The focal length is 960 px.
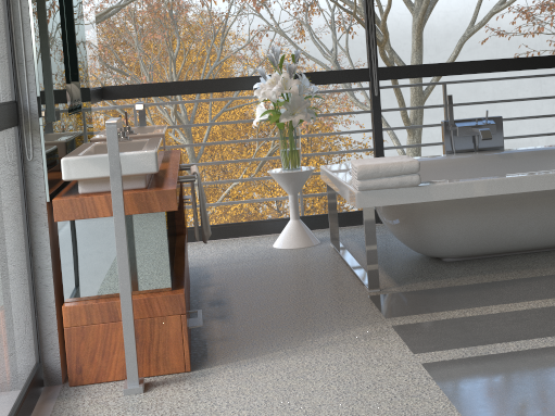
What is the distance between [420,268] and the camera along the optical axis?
5191 millimetres

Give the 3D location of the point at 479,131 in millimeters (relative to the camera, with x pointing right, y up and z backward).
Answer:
(1253, 468, -5889)

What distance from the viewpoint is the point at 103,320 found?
3.76 m

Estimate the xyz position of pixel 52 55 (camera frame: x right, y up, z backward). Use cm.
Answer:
(-89, 61, -393)

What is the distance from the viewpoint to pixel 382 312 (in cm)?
440

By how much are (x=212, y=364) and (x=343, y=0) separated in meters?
16.4

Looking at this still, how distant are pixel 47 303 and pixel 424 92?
17.1 m

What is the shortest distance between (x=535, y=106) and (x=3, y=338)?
559cm

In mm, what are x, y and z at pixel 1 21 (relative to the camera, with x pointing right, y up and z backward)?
(-1228, 839, -4404)

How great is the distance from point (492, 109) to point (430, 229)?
11.0ft

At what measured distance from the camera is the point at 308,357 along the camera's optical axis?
3.84m

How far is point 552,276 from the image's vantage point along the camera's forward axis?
4755 millimetres

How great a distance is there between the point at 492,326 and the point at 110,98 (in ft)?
11.0

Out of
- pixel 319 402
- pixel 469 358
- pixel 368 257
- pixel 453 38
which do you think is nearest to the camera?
pixel 319 402

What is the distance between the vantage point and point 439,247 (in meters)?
5.18

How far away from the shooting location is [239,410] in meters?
3.35

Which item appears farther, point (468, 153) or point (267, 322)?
point (468, 153)

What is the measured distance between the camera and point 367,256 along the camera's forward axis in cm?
475

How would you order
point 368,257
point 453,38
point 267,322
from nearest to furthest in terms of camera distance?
1. point 267,322
2. point 368,257
3. point 453,38

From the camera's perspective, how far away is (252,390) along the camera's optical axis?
11.6 feet

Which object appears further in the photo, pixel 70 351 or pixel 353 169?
pixel 353 169

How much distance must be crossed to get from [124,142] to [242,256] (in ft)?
5.83

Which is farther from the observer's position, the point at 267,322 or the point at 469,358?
the point at 267,322
